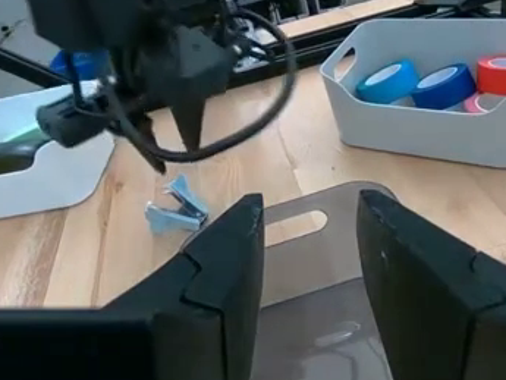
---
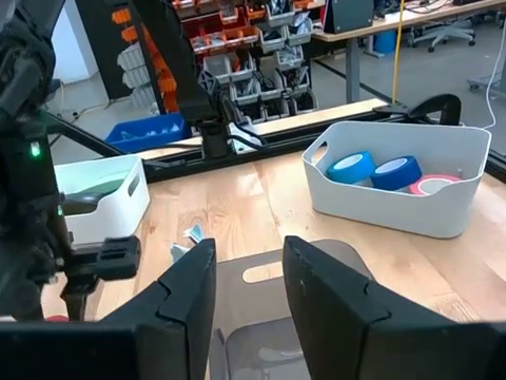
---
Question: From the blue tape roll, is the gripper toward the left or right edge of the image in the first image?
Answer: left

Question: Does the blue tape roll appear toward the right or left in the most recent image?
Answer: right

